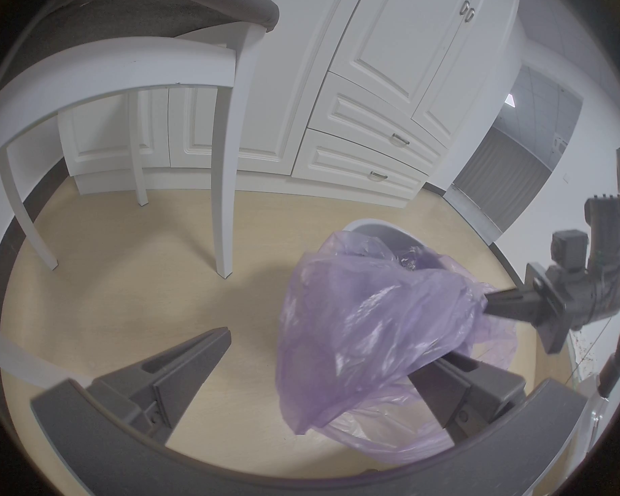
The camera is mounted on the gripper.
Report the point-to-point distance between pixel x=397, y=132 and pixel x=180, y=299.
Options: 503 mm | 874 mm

874 mm

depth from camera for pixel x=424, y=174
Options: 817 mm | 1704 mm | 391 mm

817 mm

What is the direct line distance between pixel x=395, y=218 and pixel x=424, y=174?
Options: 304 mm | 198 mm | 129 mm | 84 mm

304 mm

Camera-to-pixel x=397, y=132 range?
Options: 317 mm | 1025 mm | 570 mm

570 mm

